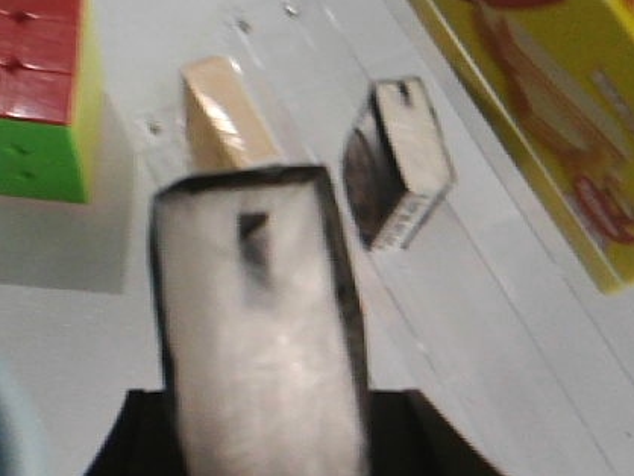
(1) Note to self: check how much farther the spot at pixel column 493, row 12 is from the camera than the spot at pixel column 231, row 452. No need to be exact. Use a full sentence.
Solution: Behind the spot at pixel column 231, row 452, at a greater camera distance, sits the spot at pixel column 493, row 12, by 23 centimetres.
(2) Note to self: check how much farther the spot at pixel column 420, row 35 is from the camera than the spot at pixel column 257, row 450. No need to be exact. Use a full sentence.
Solution: Behind the spot at pixel column 257, row 450, at a greater camera distance, sits the spot at pixel column 420, row 35, by 27 centimetres.
(3) Note to self: check how much farther the spot at pixel column 179, row 55 is from the camera than the spot at pixel column 84, row 287. No need to be exact. Use a full sentence.
Solution: Behind the spot at pixel column 84, row 287, at a greater camera distance, sits the spot at pixel column 179, row 55, by 7 centimetres.
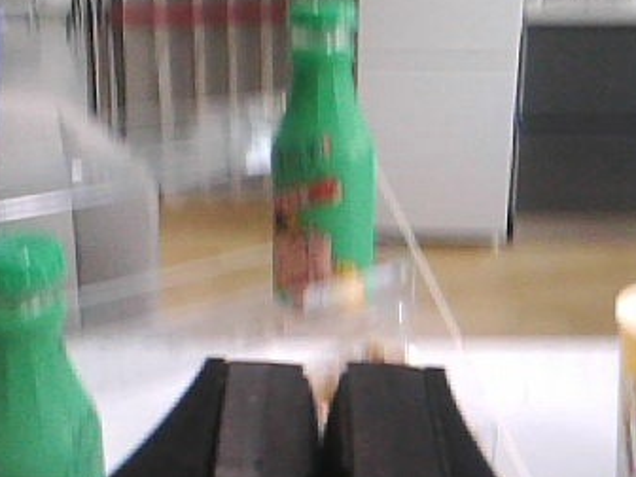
(4) Note to self: check how much farther the spot at pixel column 371, row 294 is from the camera than the spot at pixel column 275, row 402. No need to be exact. Use a full sentence.
Solution: Behind the spot at pixel column 275, row 402, at a greater camera distance, sits the spot at pixel column 371, row 294, by 48 centimetres.
(5) Note to self: check how much farther the spot at pixel column 587, row 466 is from the camera than the spot at pixel column 260, row 438. No need to be exact. Use a full sentence.
Solution: Behind the spot at pixel column 260, row 438, at a greater camera distance, sits the spot at pixel column 587, row 466, by 68 centimetres.
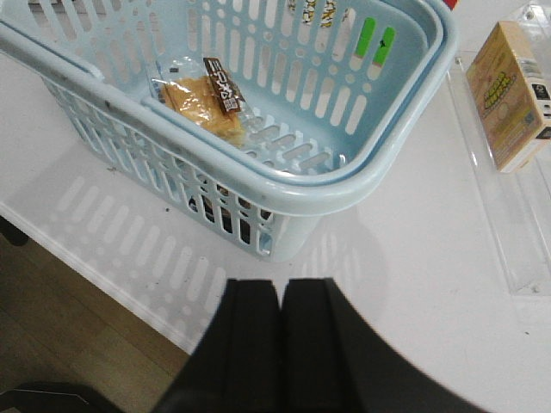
(6) Note to self: check how much farther the spot at pixel column 154, row 388 is from the camera than the spot at pixel column 411, row 353. No need to be exact. Use a full sentence.
Solution: Behind the spot at pixel column 411, row 353, at a greater camera distance, sits the spot at pixel column 154, row 388, by 69 centimetres.
(7) Note to self: check how much farther the spot at pixel column 442, row 104 is from the camera than the spot at pixel column 432, row 309. No need to be exact. Use a full sentence.
Solution: Behind the spot at pixel column 432, row 309, at a greater camera distance, sits the spot at pixel column 442, row 104, by 14 centimetres.
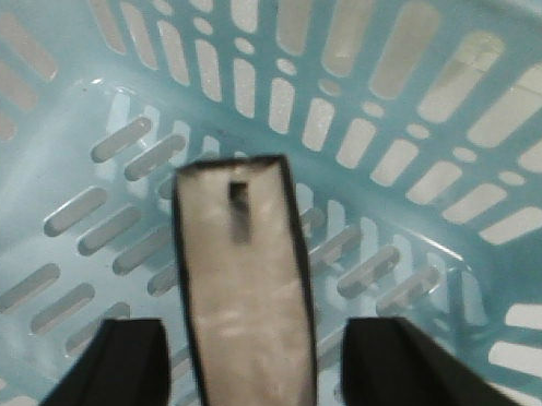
(8) Note to self: check how much farther the spot at pixel column 84, row 158 is from the camera than the spot at pixel column 434, row 382. No need to be exact. Use a full sentence.
Solution: Behind the spot at pixel column 434, row 382, at a greater camera distance, sits the spot at pixel column 84, row 158, by 21 centimetres.
(9) Note to self: check how much farther the spot at pixel column 179, row 84 is from the camera than the spot at pixel column 237, row 48. No need to be exact. Use a full sentence.
Solution: Behind the spot at pixel column 237, row 48, at a greater camera distance, sits the spot at pixel column 179, row 84, by 6 centimetres.
